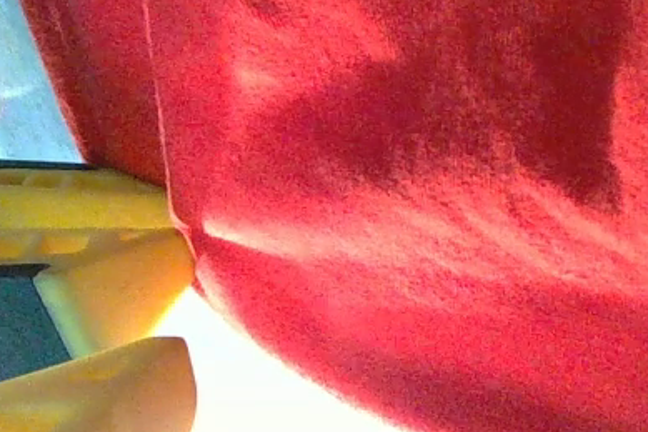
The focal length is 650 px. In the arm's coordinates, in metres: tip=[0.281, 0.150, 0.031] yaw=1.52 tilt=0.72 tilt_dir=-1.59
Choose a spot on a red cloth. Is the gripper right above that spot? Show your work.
Red cloth: at (527, 37)
Spot straight below the gripper: (494, 307)
Error right in the image: about 0.002 m
Error up in the image: about 0.045 m
Image right, in the arm's axes = (cos(yaw), sin(yaw)) = (cos(1.52), sin(1.52)) = (0.051, 0.999)
Image up, in the arm's axes = (-sin(yaw), cos(yaw)) = (-0.999, 0.051)
Move = error right * image right + error up * image up = 0.002 * (0.051, 0.999) + 0.045 * (-0.999, 0.051) = (-0.045, 0.004) m
Target = tip + move = (0.281, 0.150) + (-0.045, 0.004) = (0.236, 0.154) m
Distance to move = sqrt((-0.045)^2 + 0.004^2) = 0.045 m
Lined up (within 0.02 m)? 0.045 >= 0.02, so no
